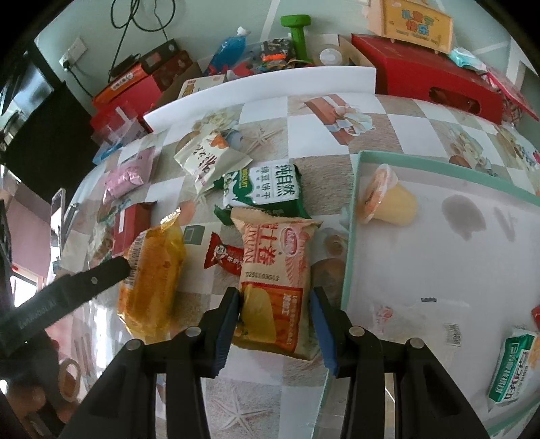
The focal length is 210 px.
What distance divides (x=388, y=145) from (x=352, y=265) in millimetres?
140

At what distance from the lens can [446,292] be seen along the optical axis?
114mm

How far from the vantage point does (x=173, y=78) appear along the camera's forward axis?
1.196 ft

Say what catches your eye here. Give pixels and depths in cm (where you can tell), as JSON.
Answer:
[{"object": "beige-and-orange snack packet", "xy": [277, 270], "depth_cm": 11.4}, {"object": "small red packet", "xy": [226, 257], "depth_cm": 15.4}, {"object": "jelly cup", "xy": [387, 199], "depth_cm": 12.0}, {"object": "green-white packet", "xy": [513, 368]}, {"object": "green biscuit packet", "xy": [267, 192], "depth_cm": 15.8}, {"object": "white tray", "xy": [350, 216]}]

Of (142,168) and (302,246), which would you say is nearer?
(302,246)

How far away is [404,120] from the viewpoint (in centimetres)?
18.4

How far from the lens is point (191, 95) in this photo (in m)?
0.263

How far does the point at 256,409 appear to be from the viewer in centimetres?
11.5

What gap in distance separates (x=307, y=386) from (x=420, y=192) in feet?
0.599

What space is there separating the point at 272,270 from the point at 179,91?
0.507 m

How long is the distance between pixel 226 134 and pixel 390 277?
0.232 metres

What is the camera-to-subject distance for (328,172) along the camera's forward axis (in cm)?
18.3

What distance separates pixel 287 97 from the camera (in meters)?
0.237

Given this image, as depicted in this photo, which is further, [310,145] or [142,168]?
[142,168]

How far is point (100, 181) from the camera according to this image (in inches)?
11.22

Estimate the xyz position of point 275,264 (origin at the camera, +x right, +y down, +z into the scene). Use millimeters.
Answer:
(1, 15, 115)

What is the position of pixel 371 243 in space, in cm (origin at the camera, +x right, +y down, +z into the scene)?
(7.4, 0.4, 14.5)
